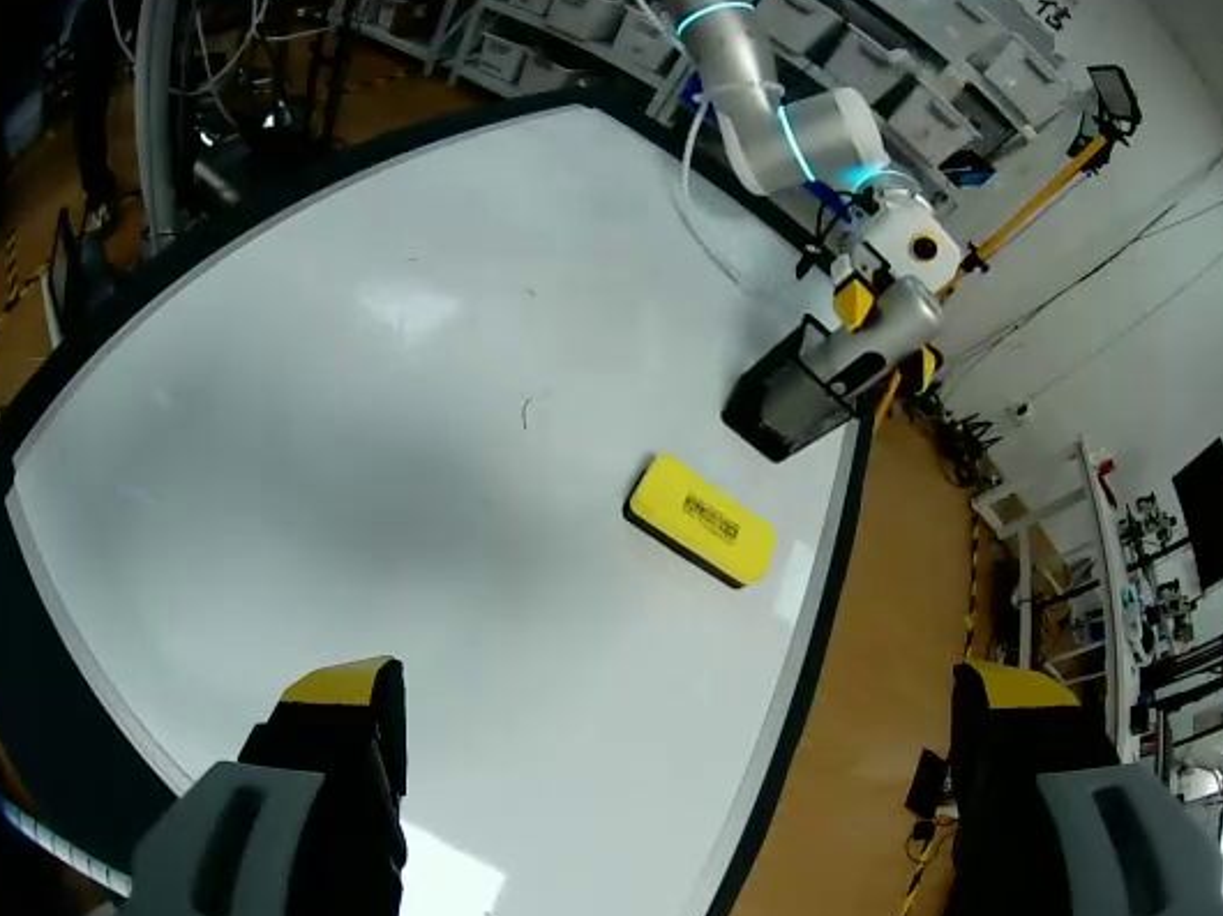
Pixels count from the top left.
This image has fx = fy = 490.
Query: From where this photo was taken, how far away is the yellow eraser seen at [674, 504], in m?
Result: Approximately 0.33 m
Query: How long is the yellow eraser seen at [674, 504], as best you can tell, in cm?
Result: Approximately 11 cm
